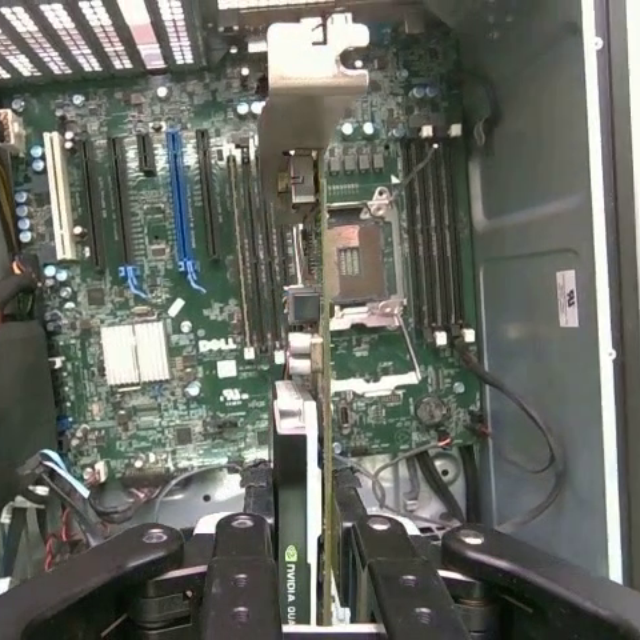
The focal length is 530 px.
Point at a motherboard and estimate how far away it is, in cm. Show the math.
Pixel: (144, 219)
Endpoints: (43, 271), (469, 232)
Span in pixels = √((469 − 43)² + (271 − 232)²) = 428 px
Actual span ≈ 30.3 cm
Depth = focal length × actual span ÷ span in pixels = 530 × 30.3 ÷ 428 = 37.5 cm
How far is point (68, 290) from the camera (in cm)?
36.8
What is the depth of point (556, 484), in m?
0.294
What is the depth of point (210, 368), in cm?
37.8
